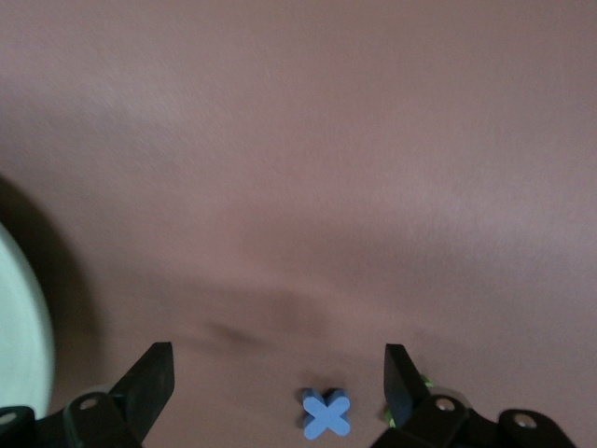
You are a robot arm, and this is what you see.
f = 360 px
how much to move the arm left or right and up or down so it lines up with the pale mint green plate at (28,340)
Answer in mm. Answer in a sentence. Correction is 105 millimeters to the left and 16 millimeters up.
